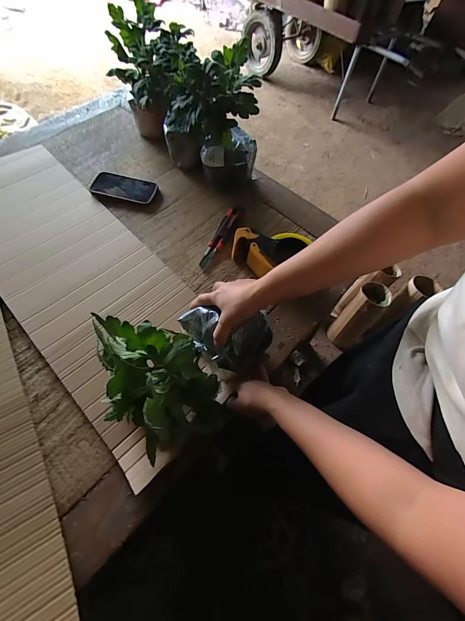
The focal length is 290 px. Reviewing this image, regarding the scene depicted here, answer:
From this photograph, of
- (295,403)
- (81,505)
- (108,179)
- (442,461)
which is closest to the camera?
(442,461)

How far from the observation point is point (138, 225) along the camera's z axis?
26.73 inches

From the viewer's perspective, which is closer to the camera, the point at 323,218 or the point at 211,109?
the point at 211,109

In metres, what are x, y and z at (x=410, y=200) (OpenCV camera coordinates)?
(0.165, -0.101, 0.267)

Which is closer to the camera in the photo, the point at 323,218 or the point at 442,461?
the point at 442,461

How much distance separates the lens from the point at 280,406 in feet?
1.227

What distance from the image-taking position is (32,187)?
2.345 ft

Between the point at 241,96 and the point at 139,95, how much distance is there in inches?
9.53

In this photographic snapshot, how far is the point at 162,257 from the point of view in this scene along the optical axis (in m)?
0.638

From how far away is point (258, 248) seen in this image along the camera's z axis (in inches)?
23.28

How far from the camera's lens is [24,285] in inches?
22.95

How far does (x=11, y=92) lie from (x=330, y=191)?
1.957m

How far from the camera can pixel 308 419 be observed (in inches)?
13.57

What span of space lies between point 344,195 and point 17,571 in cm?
192.9

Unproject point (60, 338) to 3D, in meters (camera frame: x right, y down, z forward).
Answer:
(-0.320, 0.051, 0.537)

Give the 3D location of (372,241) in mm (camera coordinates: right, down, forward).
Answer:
(143, -71, 297)

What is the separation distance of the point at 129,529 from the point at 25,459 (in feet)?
0.627

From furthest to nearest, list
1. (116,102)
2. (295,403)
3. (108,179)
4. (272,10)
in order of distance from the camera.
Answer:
(272,10)
(116,102)
(108,179)
(295,403)

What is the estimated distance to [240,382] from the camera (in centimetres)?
45.4

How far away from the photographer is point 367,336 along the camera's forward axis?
1.172 metres

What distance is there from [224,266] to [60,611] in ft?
1.886

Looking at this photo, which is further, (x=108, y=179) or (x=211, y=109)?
(x=108, y=179)

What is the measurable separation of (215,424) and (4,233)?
62.3 cm
